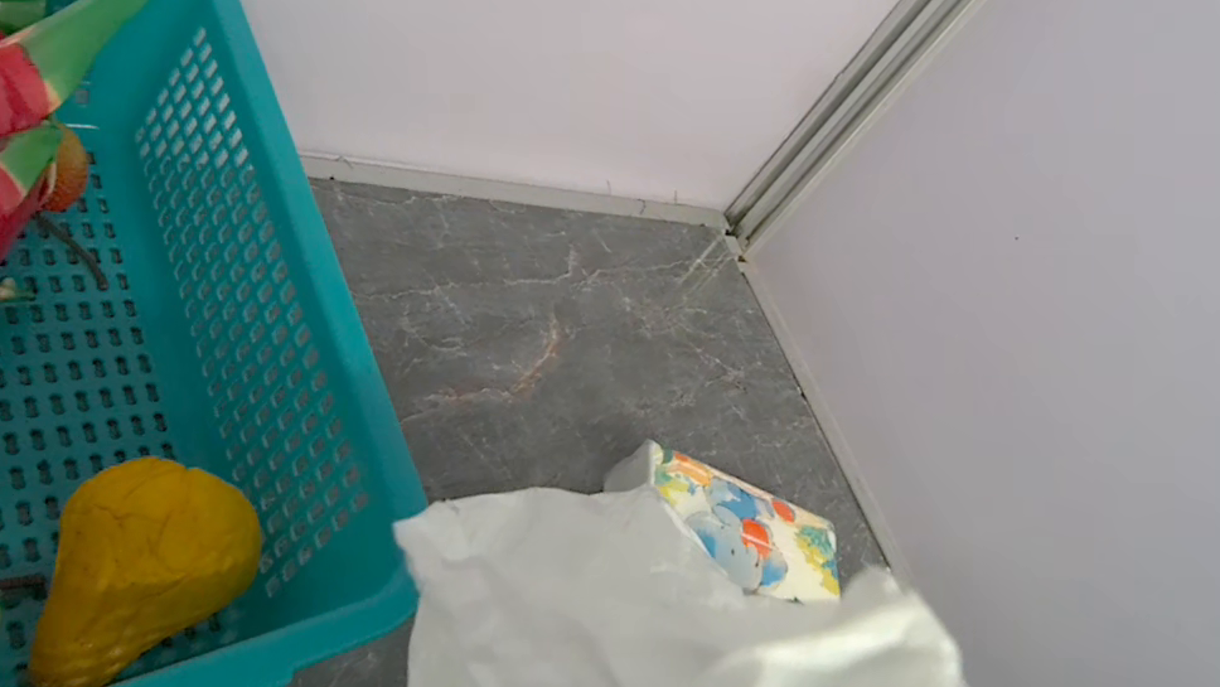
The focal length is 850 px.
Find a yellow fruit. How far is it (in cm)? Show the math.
Pixel: (156, 564)
Edges: (75, 493), (167, 636)
Span in pixels = sqrt((167 - 75)**2 + (636 - 493)**2) = 170 px
Actual span ~ 5.9 cm
Depth = focal length * actual span / span in pixels = 850 * 5.9 / 170 = 29.5 cm
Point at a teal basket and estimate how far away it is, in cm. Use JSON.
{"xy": [199, 359], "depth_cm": 40.4}
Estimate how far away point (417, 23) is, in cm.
52.1
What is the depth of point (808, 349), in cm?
78.9
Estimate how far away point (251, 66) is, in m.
0.403
